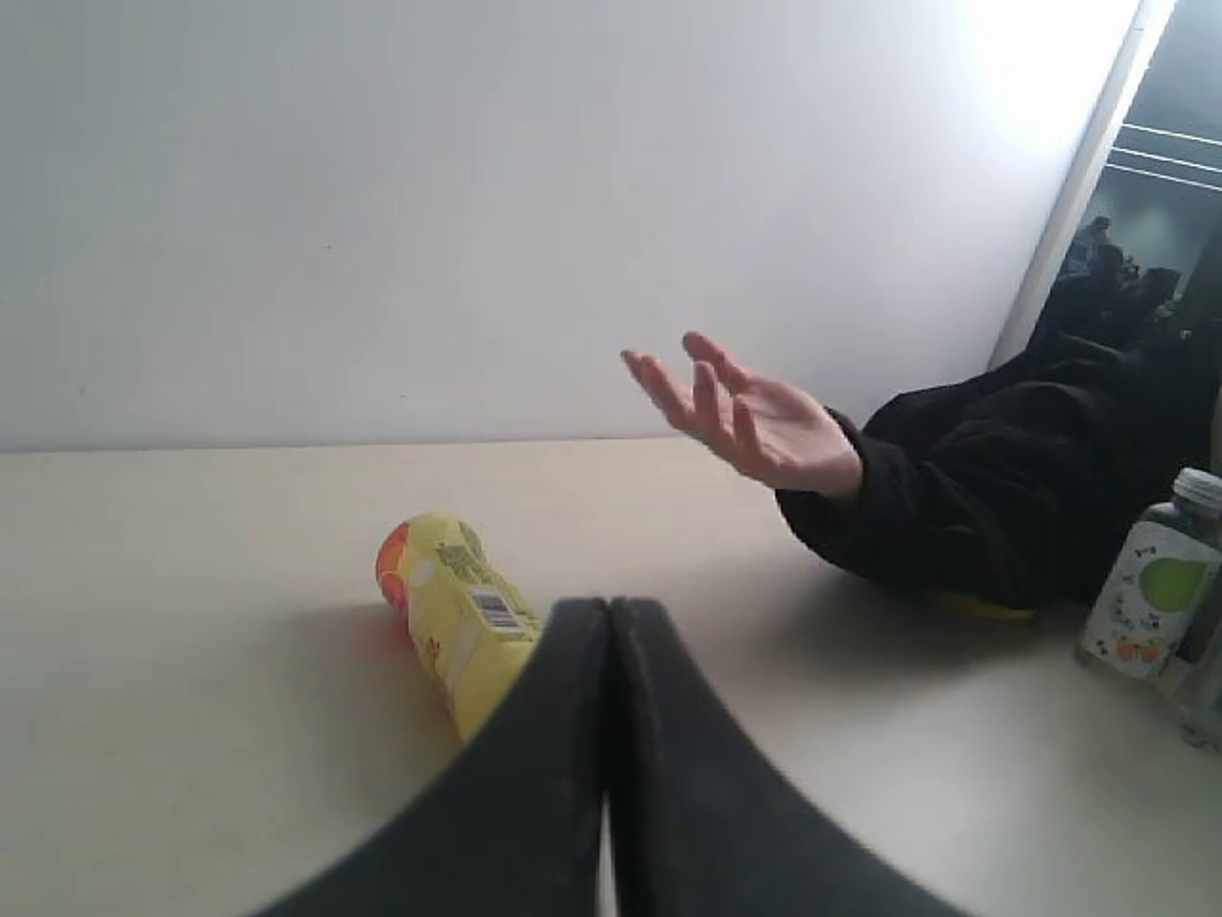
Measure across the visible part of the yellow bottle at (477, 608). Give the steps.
True size ≈ 6.0 cm
Edges: (414, 643), (515, 588)
Size in pixels = √((515 − 414)² + (643 − 588)²) = 115 px
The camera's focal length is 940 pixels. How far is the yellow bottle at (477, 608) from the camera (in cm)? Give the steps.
Distance from the camera = focal length × true size ÷ size in pixels = 940 × 6.0 ÷ 115 = 49.0 cm
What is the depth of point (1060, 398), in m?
0.787
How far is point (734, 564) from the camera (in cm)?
76.6
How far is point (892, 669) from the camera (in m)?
0.667
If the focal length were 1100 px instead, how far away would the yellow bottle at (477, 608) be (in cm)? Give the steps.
Distance from the camera = focal length × true size ÷ size in pixels = 1100 × 6.0 ÷ 115 = 57.4 cm
